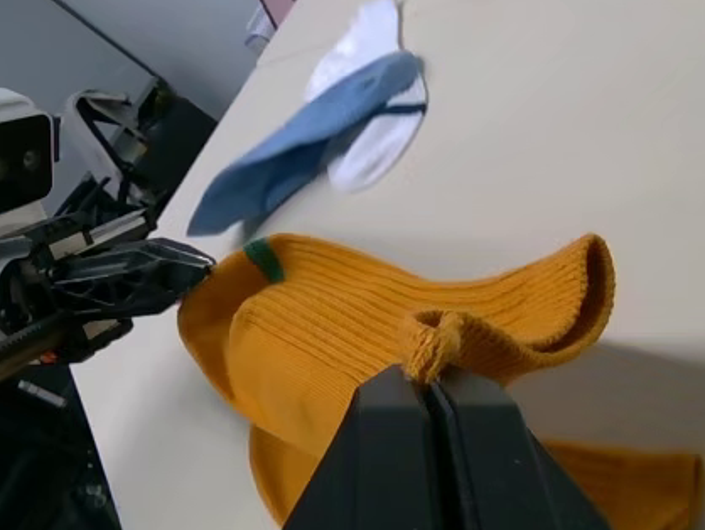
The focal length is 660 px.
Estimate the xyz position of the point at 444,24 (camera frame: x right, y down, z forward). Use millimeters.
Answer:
(58, -152, 432)

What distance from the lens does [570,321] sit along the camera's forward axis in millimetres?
117

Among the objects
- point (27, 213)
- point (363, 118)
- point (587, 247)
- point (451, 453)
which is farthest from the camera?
point (363, 118)

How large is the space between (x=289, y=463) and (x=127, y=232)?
0.137m

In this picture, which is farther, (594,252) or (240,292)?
(240,292)

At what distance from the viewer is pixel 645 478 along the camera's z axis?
0.161 meters

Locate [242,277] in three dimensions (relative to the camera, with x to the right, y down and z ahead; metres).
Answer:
(-0.042, 0.005, 0.253)

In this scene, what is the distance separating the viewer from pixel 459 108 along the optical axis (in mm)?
354

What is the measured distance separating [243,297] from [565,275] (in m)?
0.153

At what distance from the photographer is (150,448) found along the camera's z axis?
0.409 metres

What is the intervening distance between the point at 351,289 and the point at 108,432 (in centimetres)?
35.2

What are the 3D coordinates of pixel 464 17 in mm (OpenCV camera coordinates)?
(69, -151, 416)

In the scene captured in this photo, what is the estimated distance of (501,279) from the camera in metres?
0.150

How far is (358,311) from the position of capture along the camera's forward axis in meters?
0.178

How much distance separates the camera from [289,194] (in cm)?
47.1

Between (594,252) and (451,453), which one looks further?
(594,252)

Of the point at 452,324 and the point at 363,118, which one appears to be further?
the point at 363,118

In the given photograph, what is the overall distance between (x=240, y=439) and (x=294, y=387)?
16.1cm

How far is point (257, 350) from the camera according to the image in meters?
0.206

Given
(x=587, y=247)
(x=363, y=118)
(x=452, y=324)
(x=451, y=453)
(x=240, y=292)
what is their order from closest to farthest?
(x=451, y=453) → (x=452, y=324) → (x=587, y=247) → (x=240, y=292) → (x=363, y=118)

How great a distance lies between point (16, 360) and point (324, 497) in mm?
238

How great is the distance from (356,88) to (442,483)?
15.22 inches

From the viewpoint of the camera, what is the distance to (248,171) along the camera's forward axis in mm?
454
